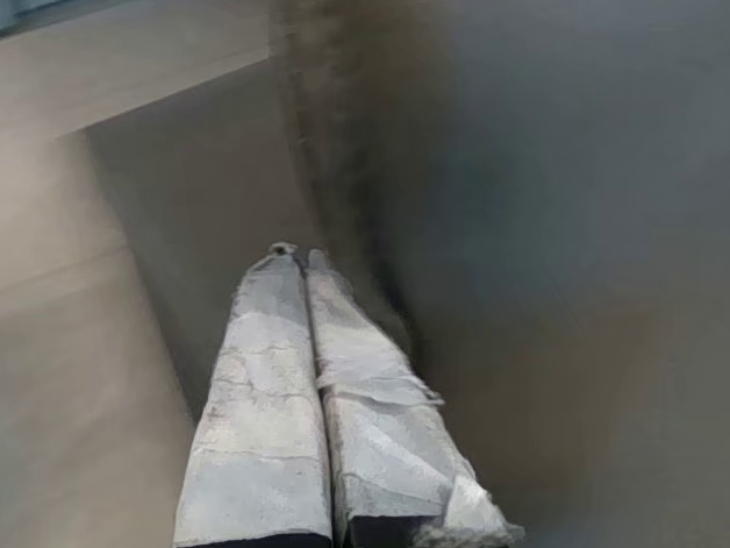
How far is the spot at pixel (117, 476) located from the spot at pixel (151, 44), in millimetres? 1316 mm
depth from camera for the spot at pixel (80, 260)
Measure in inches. 52.1 in
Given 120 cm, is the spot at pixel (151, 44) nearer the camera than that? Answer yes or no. No
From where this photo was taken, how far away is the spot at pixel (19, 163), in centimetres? 157.9 cm
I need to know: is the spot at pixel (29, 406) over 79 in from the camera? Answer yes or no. No
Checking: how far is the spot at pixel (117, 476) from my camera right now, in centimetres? 98.2 cm
